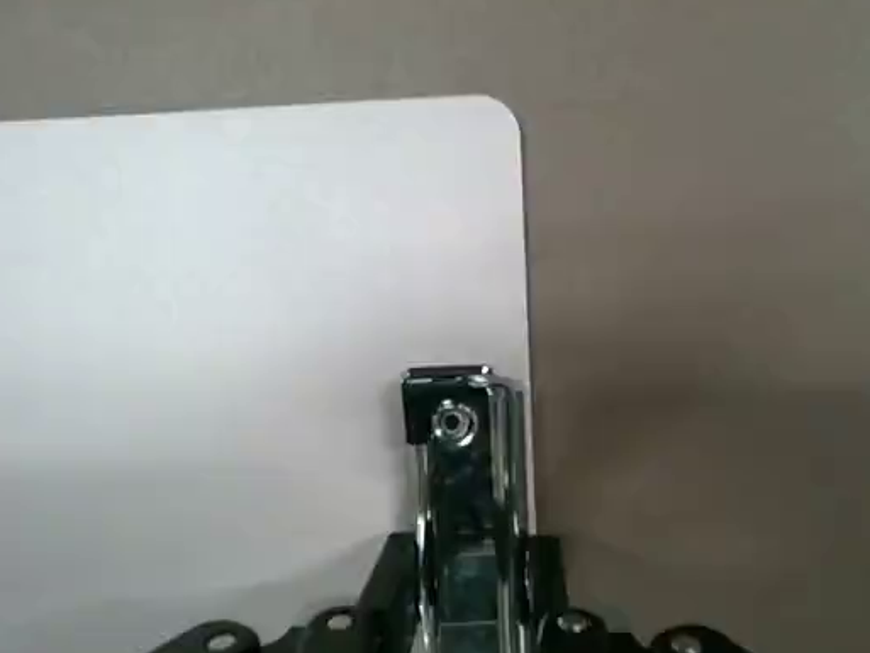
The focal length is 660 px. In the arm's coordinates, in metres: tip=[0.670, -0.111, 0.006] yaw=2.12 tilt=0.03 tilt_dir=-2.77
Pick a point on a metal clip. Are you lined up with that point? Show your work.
Metal clip: pixel (467, 491)
Going straight down, the gripper lands at: (476, 570)
Offset right in the image ≈ -0.001 m
Offset up in the image ≈ 0.023 m
Image right, in the arm's axes = (cos(yaw), sin(yaw)) = (cos(2.12), sin(2.12)) = (-0.522, 0.853)
Image up, in the arm's axes = (-sin(yaw), cos(yaw)) = (-0.853, -0.522)
Move = offset right * image right + offset up * image up = -0.001 * (-0.522, 0.853) + 0.023 * (-0.853, -0.522) = (-0.019, -0.013) m
New position = tip + move = (0.670, -0.111) + (-0.019, -0.013) = (0.651, -0.124) m
Length of the move = sqrt((-0.019)^2 + (-0.013)^2) = 0.023 m
Lined up (within 0.02 m)? 0.023 >= 0.02, so no
